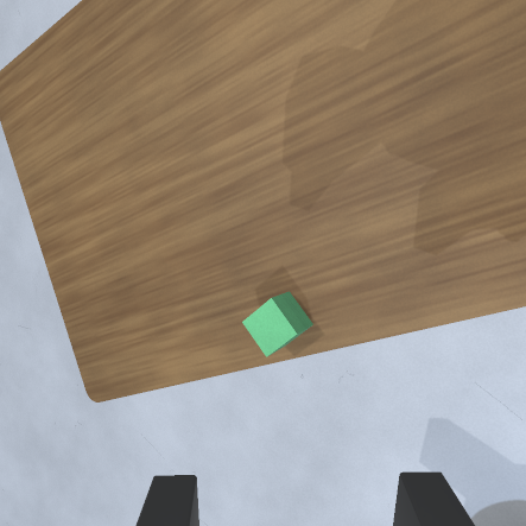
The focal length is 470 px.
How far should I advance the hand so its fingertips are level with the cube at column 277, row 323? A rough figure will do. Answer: 10 cm.
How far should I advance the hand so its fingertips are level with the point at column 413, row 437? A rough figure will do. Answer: 8 cm.
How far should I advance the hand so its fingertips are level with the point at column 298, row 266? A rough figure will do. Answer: 12 cm.
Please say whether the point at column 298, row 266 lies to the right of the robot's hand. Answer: Yes
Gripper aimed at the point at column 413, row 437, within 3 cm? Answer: No
